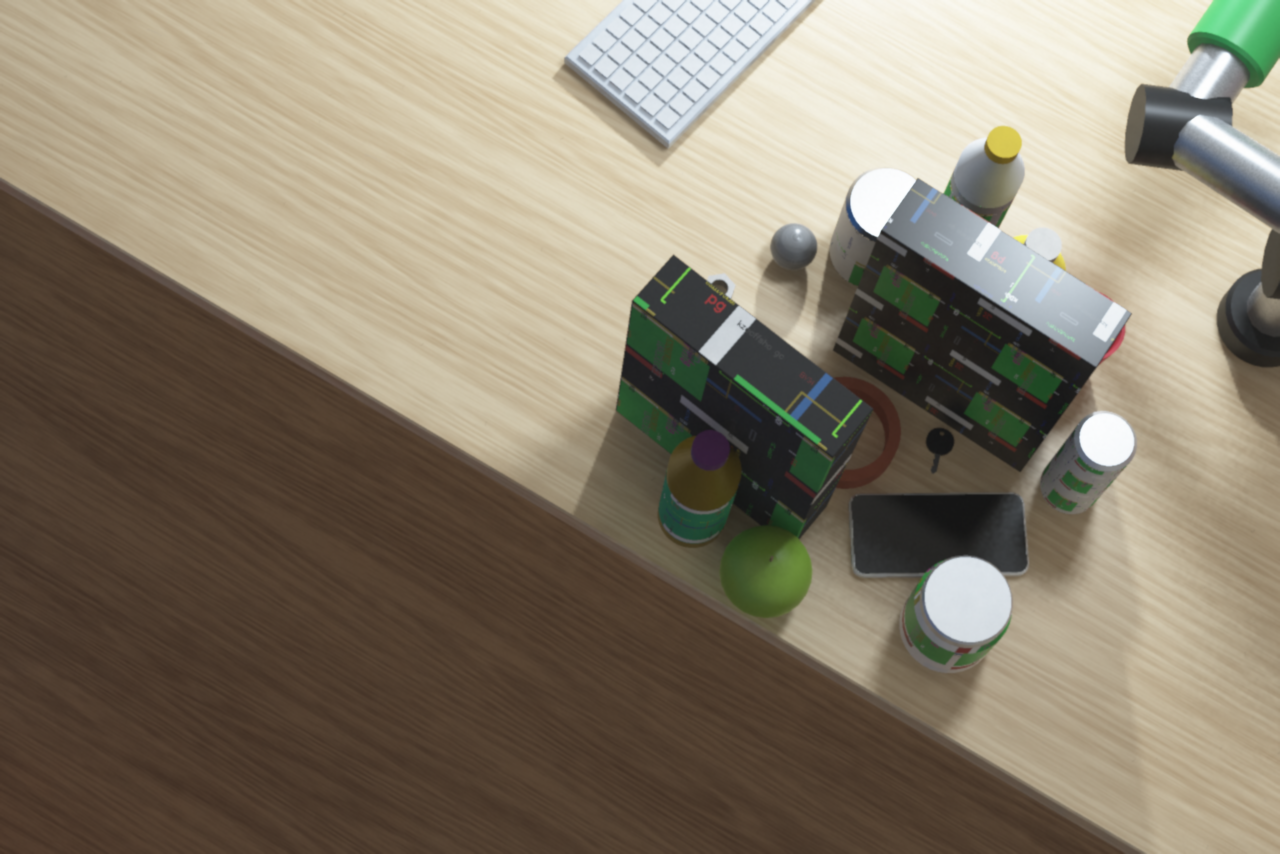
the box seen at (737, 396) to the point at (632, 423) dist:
0.25 metres
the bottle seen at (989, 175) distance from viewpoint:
1.93 metres
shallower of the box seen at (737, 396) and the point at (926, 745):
the box seen at (737, 396)
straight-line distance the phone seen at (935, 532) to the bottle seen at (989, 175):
0.31 metres
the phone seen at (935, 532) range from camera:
1.97 metres
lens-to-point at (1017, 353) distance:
1.81 metres
